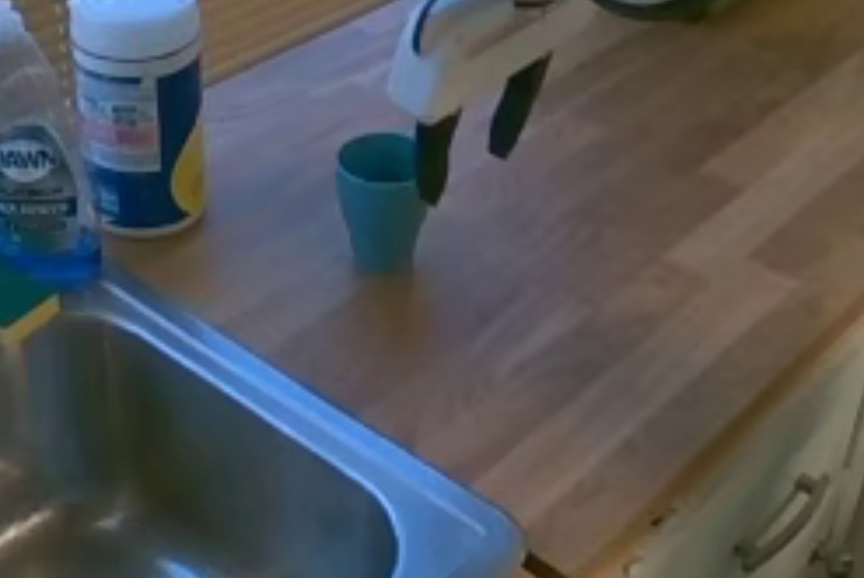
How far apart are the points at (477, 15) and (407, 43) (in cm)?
4.6
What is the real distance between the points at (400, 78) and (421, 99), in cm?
1.9
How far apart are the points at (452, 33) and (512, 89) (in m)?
0.17
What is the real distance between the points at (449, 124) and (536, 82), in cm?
10.7
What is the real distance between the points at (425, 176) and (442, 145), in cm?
4.1
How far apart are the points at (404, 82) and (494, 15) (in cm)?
7.0
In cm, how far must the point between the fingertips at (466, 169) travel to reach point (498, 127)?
4.3
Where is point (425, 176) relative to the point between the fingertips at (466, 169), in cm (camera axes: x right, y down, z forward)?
-3.5, 0.4, -4.0
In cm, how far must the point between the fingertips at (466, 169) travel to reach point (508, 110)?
5.3
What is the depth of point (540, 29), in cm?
95.0
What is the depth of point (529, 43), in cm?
94.8
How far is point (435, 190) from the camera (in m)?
0.98
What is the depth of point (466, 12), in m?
0.87
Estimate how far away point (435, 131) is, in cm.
94.6
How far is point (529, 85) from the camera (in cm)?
100.3
